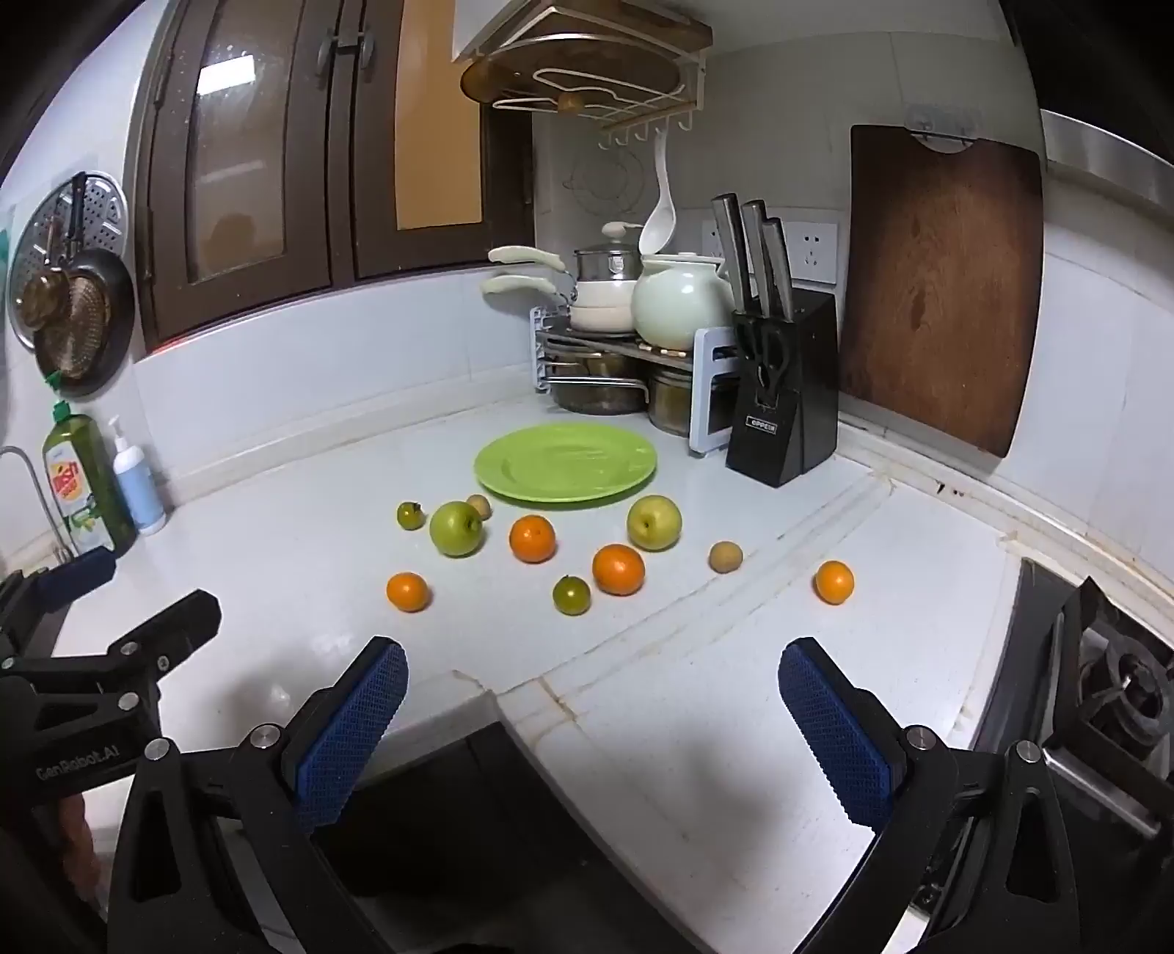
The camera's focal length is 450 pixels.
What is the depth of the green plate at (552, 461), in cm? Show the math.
Real span ≈ 21.9 cm
Edge pixels: (474, 466), (656, 459)
Span in the image = √((656 − 474)² + (466 − 459)²) = 182 px
Distance = focal length × real span ÷ span in the image = 450 × 21.9 ÷ 182 = 54.1 cm
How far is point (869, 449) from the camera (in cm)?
55.5
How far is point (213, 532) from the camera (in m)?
0.439
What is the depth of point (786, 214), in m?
0.526
